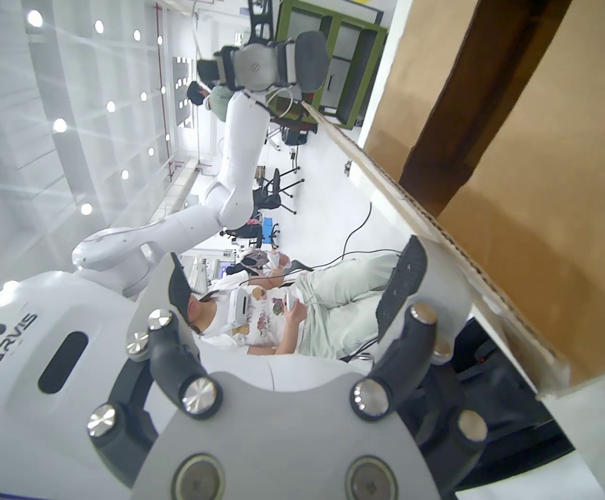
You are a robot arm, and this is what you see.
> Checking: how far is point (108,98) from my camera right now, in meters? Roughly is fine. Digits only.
4.07
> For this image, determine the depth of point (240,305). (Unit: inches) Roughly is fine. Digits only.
36
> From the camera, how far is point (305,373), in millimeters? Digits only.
377
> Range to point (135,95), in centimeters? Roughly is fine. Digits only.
466
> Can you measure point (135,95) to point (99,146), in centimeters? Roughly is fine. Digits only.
150
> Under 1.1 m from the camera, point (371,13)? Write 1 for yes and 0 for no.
0
